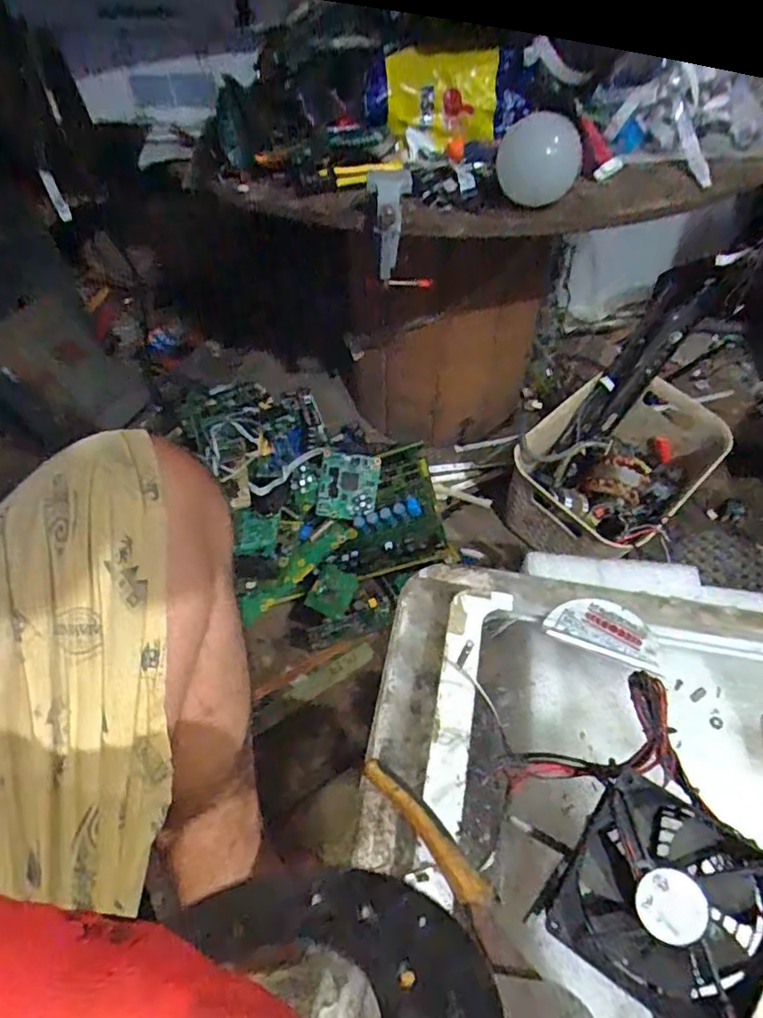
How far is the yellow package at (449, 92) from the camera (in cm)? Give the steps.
Endpoints: (386, 102), (530, 103)
Real size ≈ 13.5 cm
Size in pixels = √((530 − 386)² + (103 − 102)²) = 144 px
Focal length ≈ 590 px
Distance from the camera = focal length × real size / size in pixels = 590 × 13.5 / 144 = 55.3 cm
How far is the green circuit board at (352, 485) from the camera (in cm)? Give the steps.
Endpoints: (352, 453), (344, 520)
Real size ≈ 9.7 cm
Size in pixels = √((352 − 344)² + (520 − 453)²) = 67 px
Distance from the camera = focal length × real size / size in pixels = 590 × 9.7 / 67 = 85.4 cm
